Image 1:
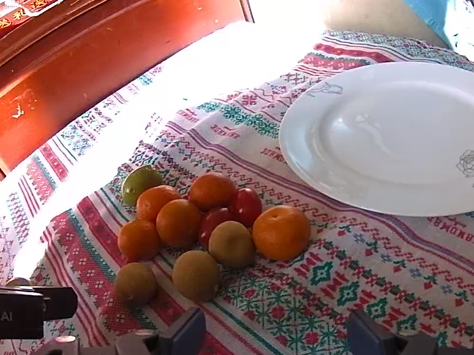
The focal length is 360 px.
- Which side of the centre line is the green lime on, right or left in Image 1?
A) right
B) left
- B
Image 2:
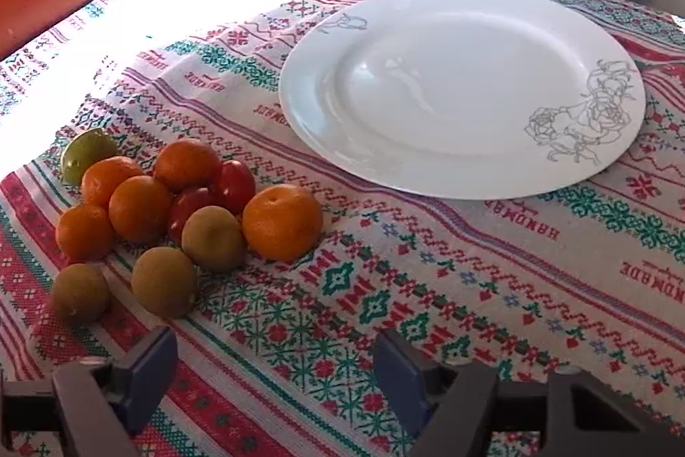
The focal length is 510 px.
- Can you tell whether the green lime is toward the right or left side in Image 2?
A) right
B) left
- B
